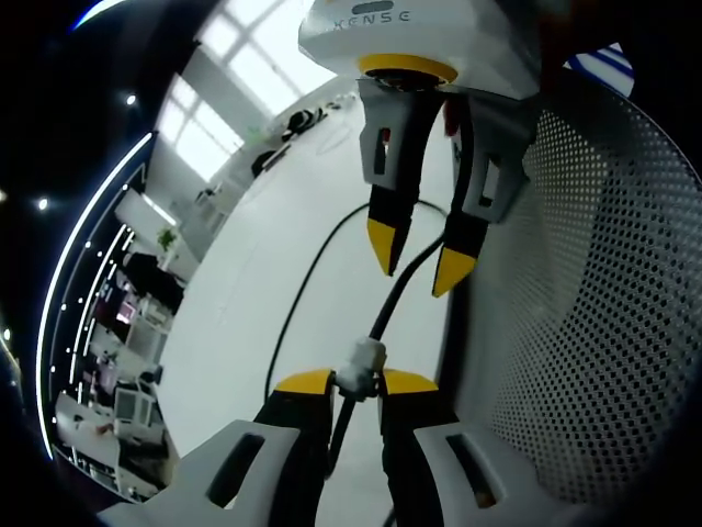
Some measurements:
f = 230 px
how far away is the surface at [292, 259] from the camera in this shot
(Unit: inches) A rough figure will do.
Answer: 20 inches
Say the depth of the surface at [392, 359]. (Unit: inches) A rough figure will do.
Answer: 10 inches
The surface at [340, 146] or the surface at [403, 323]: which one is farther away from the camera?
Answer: the surface at [340, 146]
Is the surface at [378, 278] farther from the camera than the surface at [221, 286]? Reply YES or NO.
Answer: NO
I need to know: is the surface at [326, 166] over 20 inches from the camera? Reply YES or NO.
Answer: YES
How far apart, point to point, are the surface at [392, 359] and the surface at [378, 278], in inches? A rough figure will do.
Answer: 5 inches
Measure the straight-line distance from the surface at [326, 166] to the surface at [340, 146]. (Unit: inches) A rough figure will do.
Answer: 5 inches
